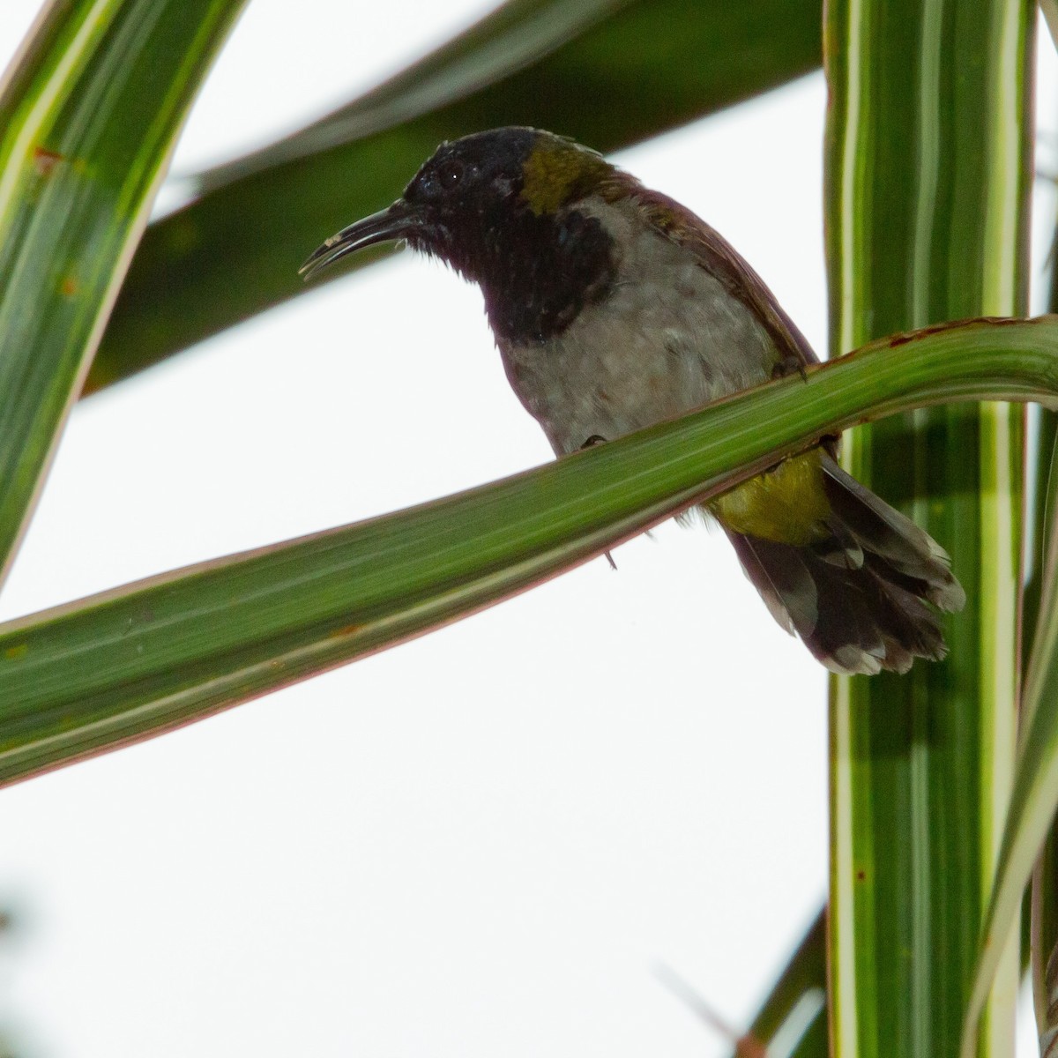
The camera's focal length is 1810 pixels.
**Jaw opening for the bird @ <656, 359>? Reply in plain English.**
The breadth of the bird @ <656, 359> is about 4.2 centimeters.

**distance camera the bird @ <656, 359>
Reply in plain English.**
The estimated depth of the bird @ <656, 359> from the camera is 28.1 centimeters.

